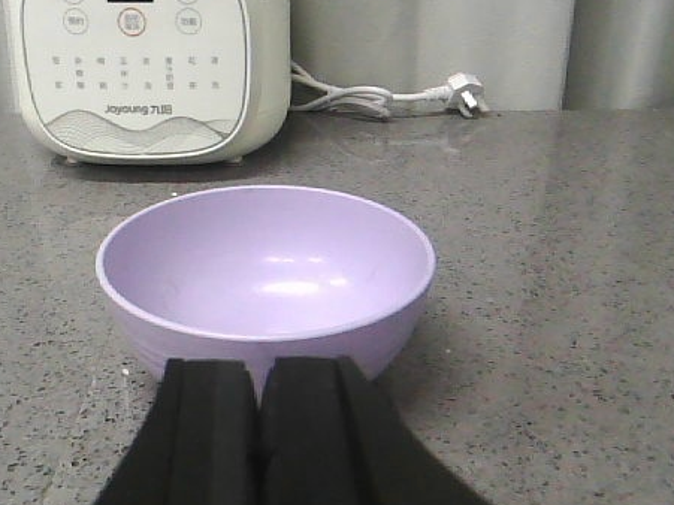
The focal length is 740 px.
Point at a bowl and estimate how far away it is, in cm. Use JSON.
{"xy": [253, 275], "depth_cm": 34.7}
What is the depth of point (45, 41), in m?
0.484
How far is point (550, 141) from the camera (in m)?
0.600
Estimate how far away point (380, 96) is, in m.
0.650
